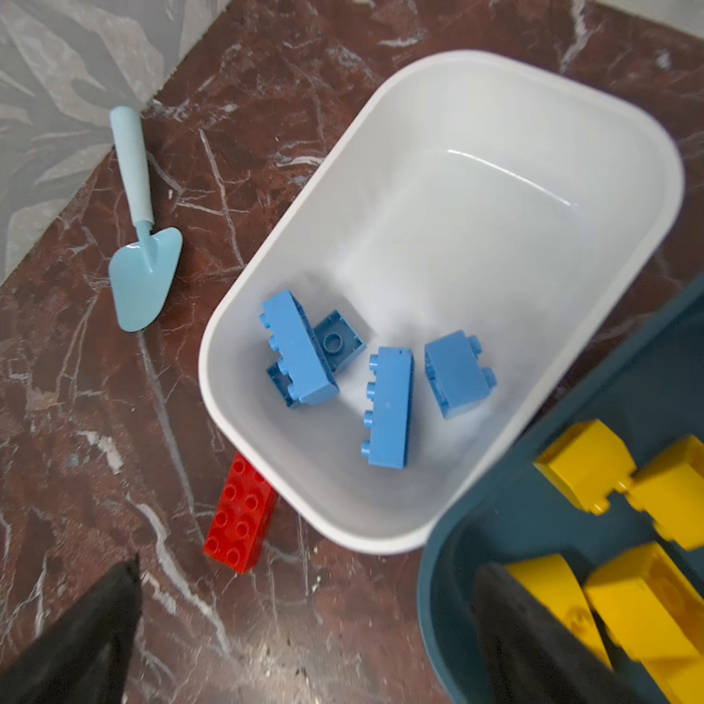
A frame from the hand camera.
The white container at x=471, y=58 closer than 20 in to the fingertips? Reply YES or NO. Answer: YES
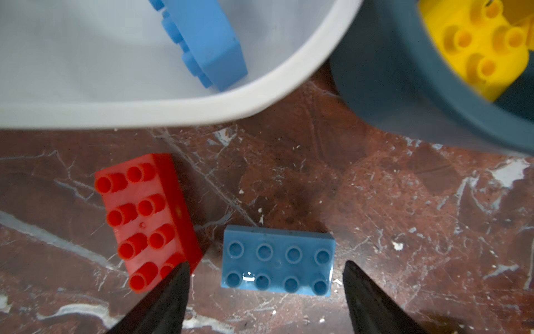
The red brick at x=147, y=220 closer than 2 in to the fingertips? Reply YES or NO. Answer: NO
